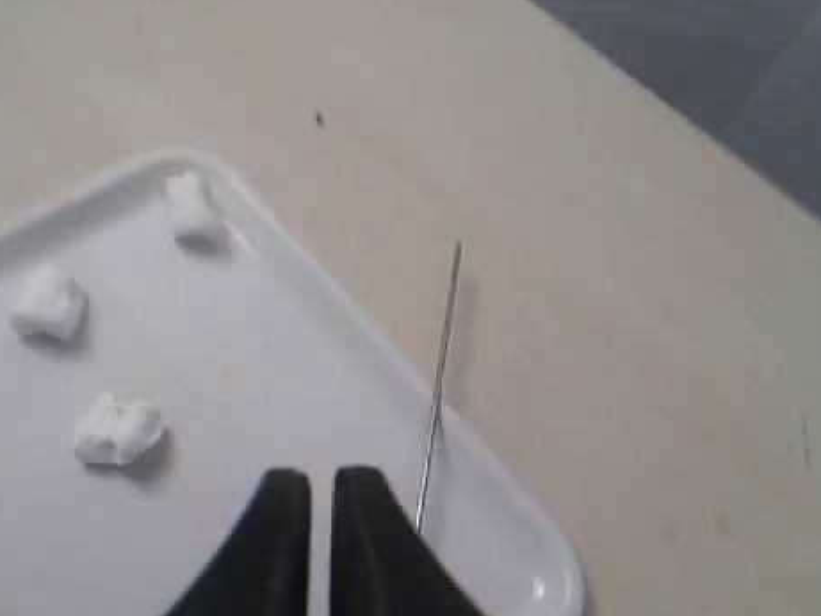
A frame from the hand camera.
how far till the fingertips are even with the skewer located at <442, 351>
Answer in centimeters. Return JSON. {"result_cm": 25.5}
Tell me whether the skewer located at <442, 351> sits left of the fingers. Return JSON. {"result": false}
